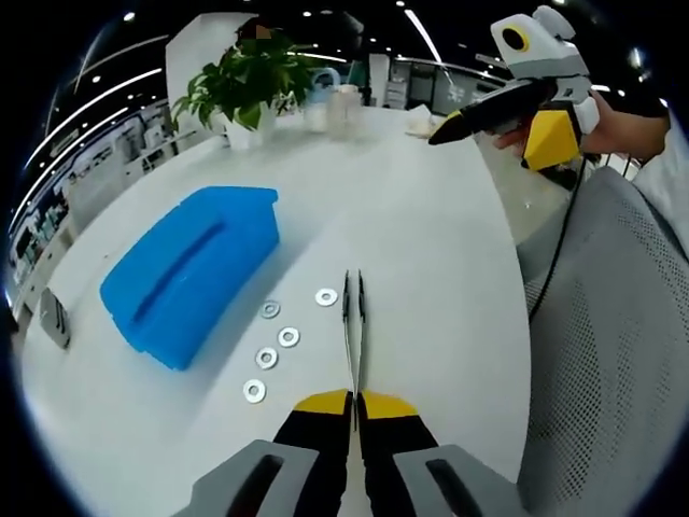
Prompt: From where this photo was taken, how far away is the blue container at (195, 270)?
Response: Depth: 124 millimeters.

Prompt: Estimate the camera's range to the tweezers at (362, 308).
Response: Approximately 162 millimeters.

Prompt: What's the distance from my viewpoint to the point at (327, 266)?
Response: Close to 196 millimeters.

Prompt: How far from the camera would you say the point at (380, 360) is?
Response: Roughly 141 millimeters.

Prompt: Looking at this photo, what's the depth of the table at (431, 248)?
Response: About 214 millimeters.

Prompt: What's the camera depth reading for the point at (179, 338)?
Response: The camera is 116 millimeters from the point at (179, 338).

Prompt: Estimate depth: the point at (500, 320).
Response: The depth is 158 millimeters.

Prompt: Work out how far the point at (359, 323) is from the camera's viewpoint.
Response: 159 millimeters, roughly.

